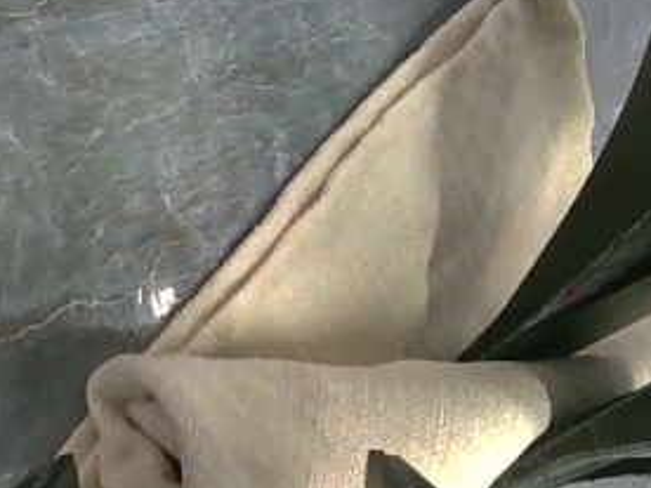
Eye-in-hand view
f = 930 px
(1) Is point (454, 251) nearer the camera than point (128, 368) is? True or false?
Solution: False.
(2) Let me know the depth of point (237, 236). [inches]
Solution: 7.6 inches.
(3) What is the distance between the camera and point (64, 86) in inches?
Solution: 6.2 inches.
(4) How far away does point (69, 128) sit from the point where this was shot in inches?
Solution: 6.3 inches.
(5) What's the z-distance of point (380, 213) from the camera in inches?
Solution: 8.8 inches.
(6) what is distance between point (397, 225) and point (237, 236)
[inches]
Solution: 2.0 inches.
(7) How far off is point (397, 225) from whoever took this picture in inches?
Solution: 9.0 inches.
